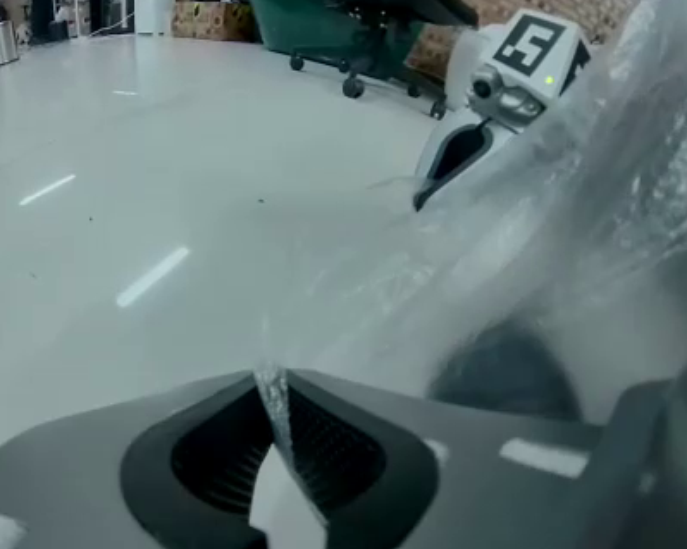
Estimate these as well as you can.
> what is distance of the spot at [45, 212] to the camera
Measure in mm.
approximately 147 millimeters
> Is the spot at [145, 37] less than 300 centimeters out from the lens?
yes
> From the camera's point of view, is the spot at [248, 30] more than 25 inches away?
yes
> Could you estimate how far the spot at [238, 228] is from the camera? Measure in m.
approximately 0.229 meters
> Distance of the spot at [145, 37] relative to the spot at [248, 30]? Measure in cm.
approximately 93.4 centimeters
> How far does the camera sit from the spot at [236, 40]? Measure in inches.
approximately 57.9 inches
